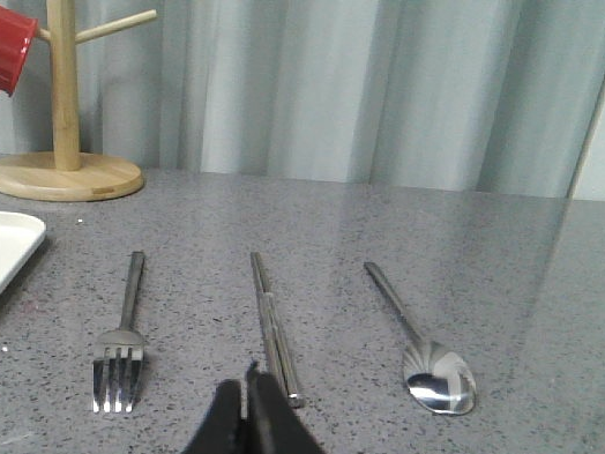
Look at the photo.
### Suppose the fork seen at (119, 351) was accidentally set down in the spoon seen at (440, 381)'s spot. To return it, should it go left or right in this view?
Left.

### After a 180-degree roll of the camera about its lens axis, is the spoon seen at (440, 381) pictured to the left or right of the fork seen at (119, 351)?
Left.

